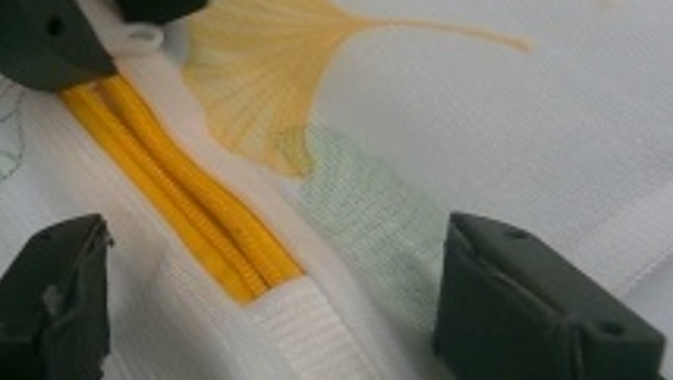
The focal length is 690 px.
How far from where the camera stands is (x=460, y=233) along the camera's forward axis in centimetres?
9.0

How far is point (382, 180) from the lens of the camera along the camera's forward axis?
10.6 cm

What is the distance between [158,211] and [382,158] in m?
0.04

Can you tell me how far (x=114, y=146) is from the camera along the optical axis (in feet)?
0.33

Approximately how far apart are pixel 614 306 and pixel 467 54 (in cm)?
5.9

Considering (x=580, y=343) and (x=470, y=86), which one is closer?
(x=580, y=343)

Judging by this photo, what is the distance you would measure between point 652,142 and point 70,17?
0.09 meters

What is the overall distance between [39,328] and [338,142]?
58mm

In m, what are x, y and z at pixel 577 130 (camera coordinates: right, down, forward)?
(0.036, -0.009, 0.115)

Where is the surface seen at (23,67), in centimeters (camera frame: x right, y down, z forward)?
(-5.0, -2.0, 10.4)

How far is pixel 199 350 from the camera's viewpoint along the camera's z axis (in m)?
0.08

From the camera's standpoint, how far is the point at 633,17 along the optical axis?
13.1cm

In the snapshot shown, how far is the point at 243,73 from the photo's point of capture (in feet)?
0.41

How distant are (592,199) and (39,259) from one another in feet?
0.26

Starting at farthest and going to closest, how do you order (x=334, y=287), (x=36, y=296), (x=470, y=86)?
1. (x=470, y=86)
2. (x=334, y=287)
3. (x=36, y=296)

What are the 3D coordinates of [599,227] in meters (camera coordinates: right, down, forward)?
(0.037, 0.006, 0.107)

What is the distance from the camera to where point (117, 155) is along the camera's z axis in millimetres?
99

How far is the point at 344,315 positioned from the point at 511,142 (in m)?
0.04

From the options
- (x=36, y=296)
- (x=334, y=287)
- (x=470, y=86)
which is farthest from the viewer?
(x=470, y=86)

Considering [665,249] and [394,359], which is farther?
[665,249]

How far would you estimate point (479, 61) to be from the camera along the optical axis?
0.396 feet

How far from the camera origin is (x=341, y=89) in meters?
0.11
